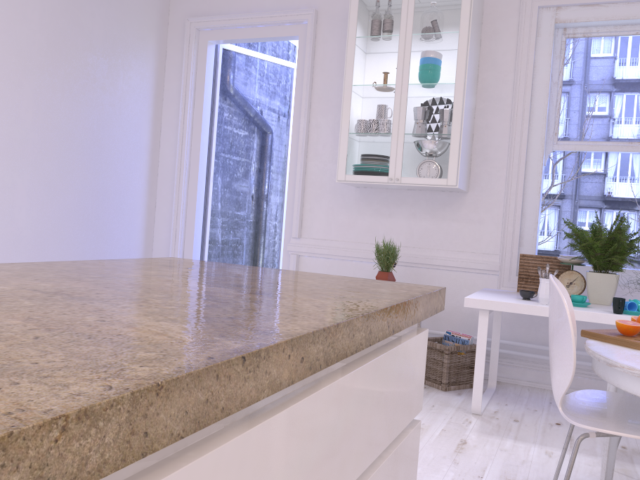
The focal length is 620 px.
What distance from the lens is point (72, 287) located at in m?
0.81

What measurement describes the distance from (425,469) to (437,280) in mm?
1999

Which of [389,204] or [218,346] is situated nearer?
[218,346]

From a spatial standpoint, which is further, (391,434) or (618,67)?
(618,67)

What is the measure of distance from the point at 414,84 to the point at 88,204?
97.9 inches

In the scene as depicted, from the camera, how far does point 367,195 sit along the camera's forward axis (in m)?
4.55

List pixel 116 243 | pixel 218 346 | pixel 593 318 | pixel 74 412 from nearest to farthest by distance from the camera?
pixel 74 412, pixel 218 346, pixel 593 318, pixel 116 243

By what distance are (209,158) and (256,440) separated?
497 centimetres

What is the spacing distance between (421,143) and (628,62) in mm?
1435

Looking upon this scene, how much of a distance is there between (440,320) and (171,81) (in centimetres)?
295

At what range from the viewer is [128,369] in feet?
1.36

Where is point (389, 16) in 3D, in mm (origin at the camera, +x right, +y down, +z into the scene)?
(455, -1463, 4081)

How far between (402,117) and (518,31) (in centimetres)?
99

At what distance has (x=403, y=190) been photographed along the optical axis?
175 inches

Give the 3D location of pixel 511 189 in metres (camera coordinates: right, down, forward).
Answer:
(1.27, -0.34, 4.16)

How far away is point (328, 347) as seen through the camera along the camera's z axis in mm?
659

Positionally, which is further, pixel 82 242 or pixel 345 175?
pixel 82 242

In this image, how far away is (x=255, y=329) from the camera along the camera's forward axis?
60cm

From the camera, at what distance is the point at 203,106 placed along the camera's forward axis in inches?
203

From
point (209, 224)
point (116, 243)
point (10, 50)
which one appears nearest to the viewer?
point (10, 50)

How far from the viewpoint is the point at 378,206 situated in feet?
14.8

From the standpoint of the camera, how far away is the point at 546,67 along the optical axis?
412 cm

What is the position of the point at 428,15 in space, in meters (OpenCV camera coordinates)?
(0.69, -1.44, 3.98)
